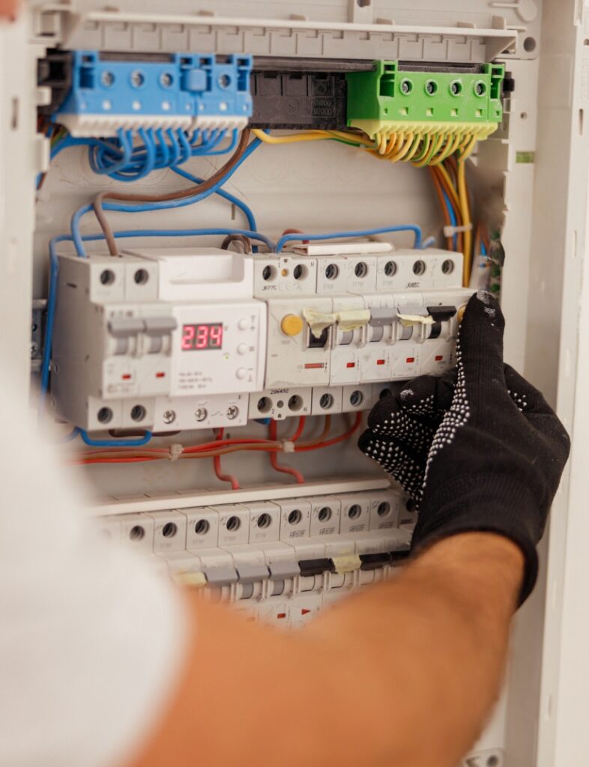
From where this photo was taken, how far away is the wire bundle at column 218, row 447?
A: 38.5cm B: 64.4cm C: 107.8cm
C
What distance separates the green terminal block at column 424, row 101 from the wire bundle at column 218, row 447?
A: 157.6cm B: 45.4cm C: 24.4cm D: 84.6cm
C
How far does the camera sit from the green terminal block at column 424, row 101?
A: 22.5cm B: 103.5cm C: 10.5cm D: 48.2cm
B
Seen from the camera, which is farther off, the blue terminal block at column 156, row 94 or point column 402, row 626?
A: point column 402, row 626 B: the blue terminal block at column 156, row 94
B
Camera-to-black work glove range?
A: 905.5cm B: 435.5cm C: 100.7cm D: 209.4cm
C
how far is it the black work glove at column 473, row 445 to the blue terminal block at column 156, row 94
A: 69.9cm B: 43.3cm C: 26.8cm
C
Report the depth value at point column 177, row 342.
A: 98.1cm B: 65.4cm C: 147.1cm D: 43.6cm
A
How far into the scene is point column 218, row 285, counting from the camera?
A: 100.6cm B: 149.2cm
A
